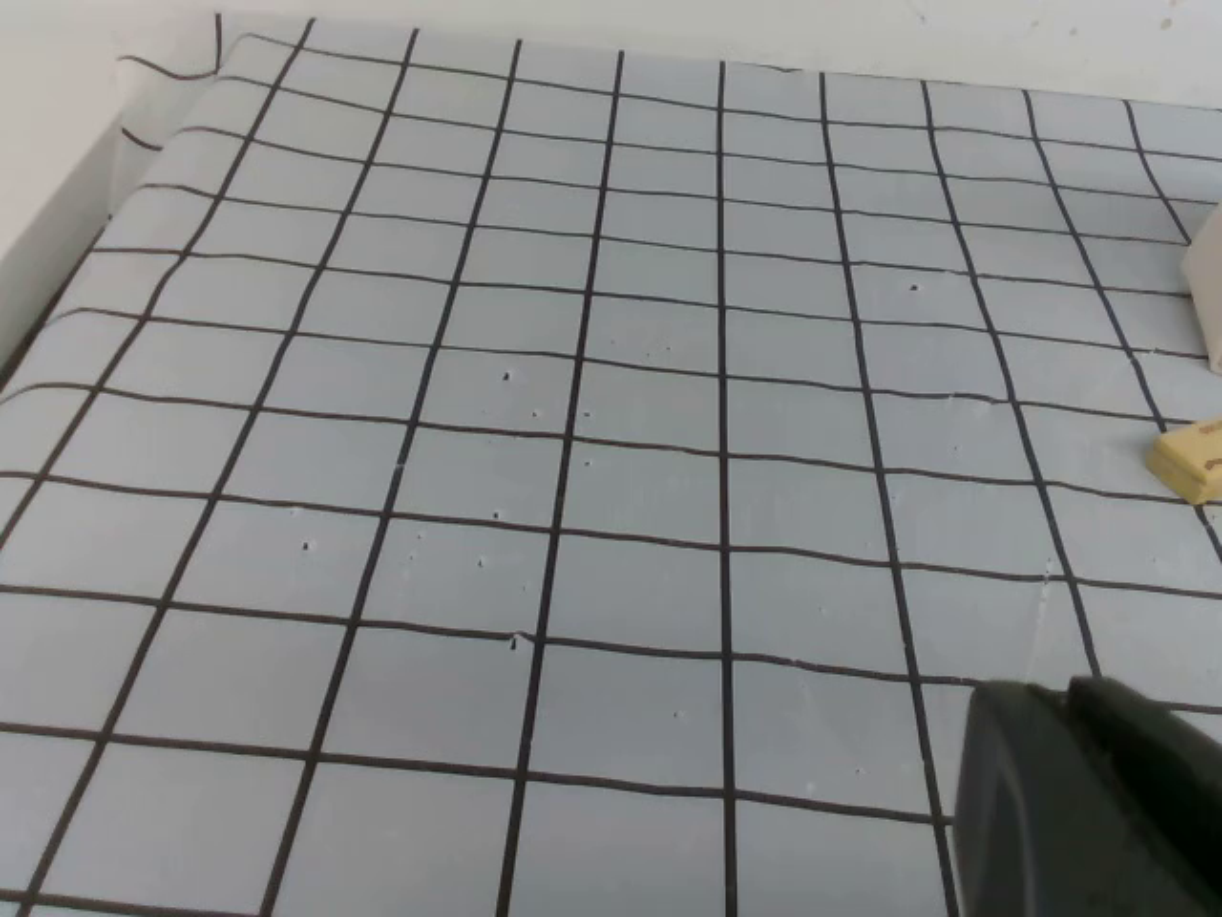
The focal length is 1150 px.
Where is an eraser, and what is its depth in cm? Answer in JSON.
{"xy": [1186, 457], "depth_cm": 36.2}
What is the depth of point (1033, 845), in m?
0.083
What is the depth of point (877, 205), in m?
0.486
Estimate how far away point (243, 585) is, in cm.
31.3
